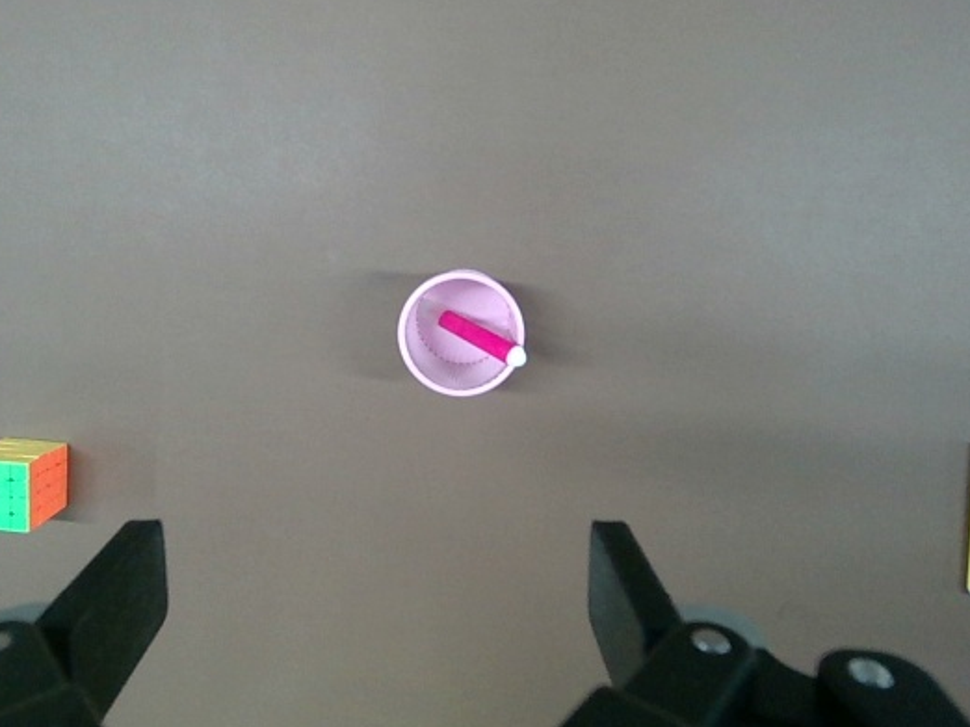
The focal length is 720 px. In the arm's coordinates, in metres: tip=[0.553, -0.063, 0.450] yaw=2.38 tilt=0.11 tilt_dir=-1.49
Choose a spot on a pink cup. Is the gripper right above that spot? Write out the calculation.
Pink cup: pixel (452, 367)
Spot straight below the gripper: (454, 361)
Error right in the image ~ -0.001 m
Error up in the image ~ -0.004 m
Image right, in the arm's axes = (cos(yaw), sin(yaw)) = (cos(2.38), sin(2.38)) = (-0.724, 0.690)
Image up, in the arm's axes = (-sin(yaw), cos(yaw)) = (-0.690, -0.724)
Move = error right * image right + error up * image up = -0.001 * (-0.724, 0.690) + (-0.004) * (-0.690, -0.724) = (0.003, 0.002) m
Goal = tip + move = (0.553, -0.063) + (0.003, 0.002) = (0.556, -0.061) m
Distance to move = sqrt(0.003**2 + 0.002**2) = 0.004 m
Lined up (within 0.02 m)? 0.004 < 0.02, so yes
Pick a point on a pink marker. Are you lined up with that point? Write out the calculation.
Pink marker: pixel (478, 335)
Spot straight below the gripper: (454, 361)
Error right in the image ~ 0.020 m
Error up in the image ~ 0.026 m
Image right, in the arm's axes = (cos(yaw), sin(yaw)) = (cos(2.38), sin(2.38)) = (-0.724, 0.690)
Image up, in the arm's axes = (-sin(yaw), cos(yaw)) = (-0.690, -0.724)
Move = error right * image right + error up * image up = 0.020 * (-0.724, 0.690) + 0.026 * (-0.690, -0.724) = (-0.032, -0.005) m
Goal = tip + move = (0.553, -0.063) + (-0.032, -0.005) = (0.521, -0.068) m
Distance to move = sqrt((-0.032)**2 + (-0.005)**2) = 0.032 m
Lined up (within 0.02 m)? 0.032 >= 0.02, so no
